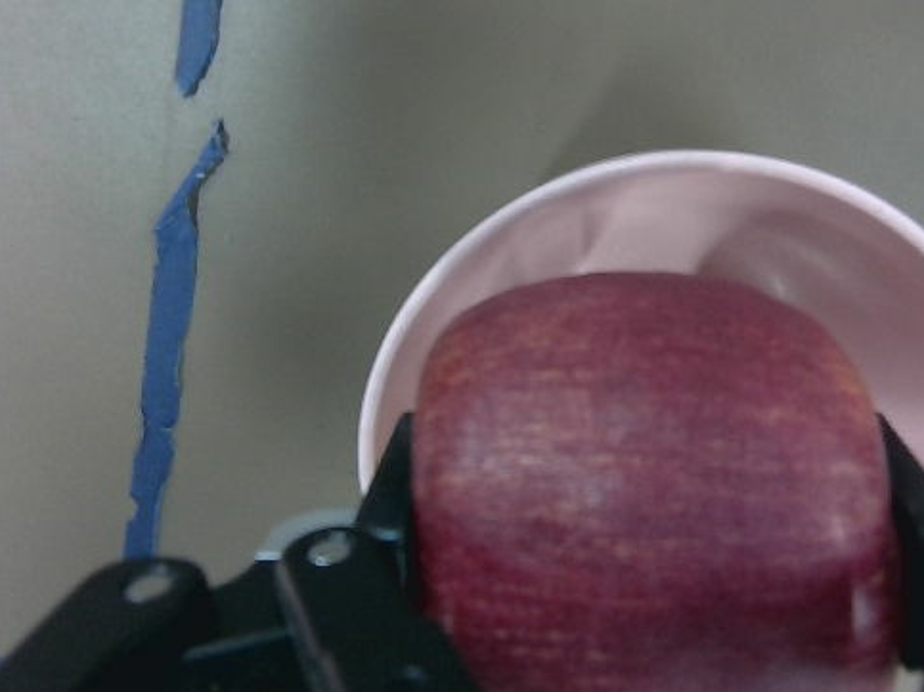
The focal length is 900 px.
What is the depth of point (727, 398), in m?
0.12
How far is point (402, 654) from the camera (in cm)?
8.0
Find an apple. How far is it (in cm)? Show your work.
Location: (651, 469)
Edge pixels: (414, 488), (888, 488)
Apparent size = 888 - 414 = 474 px
Actual size ≈ 6.4 cm
Distance from the camera = focal length * actual size / apparent size = 900 * 6.4 / 474 = 12.2 cm
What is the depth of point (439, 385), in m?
0.13
